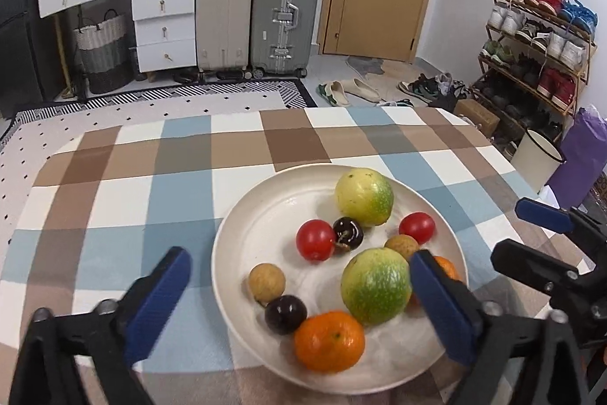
From this photo, how wide is the red tomato-like fruit at 315,239? Reply in plain English.
Answer: I'd estimate 2.9cm.
Out of the plate at 259,231 and the red tomato-like fruit at 315,239, which is closer in? Reply in plain English.
Answer: The red tomato-like fruit.
Quick check: how far is the red tomato-like fruit at 315,239 from the dark cherry at 286,313? Reply in plain English.
Answer: Close to 5.9cm.
